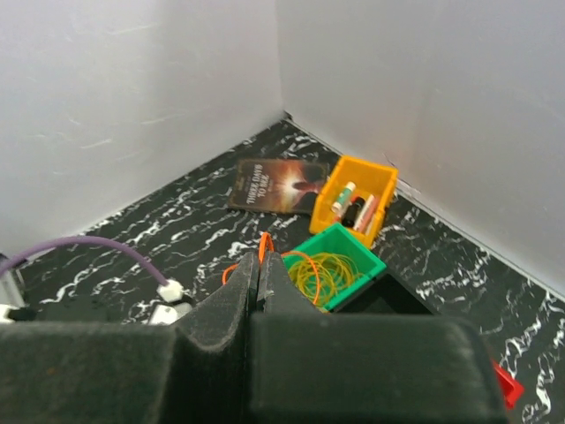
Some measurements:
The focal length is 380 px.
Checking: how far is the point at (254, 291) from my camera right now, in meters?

0.101

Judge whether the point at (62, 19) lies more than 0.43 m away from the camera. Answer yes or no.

Yes

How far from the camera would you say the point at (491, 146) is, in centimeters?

63.9

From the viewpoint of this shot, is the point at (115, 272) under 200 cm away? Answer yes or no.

Yes

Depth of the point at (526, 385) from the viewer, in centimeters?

56.1

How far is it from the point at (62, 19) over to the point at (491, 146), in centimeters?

73.1

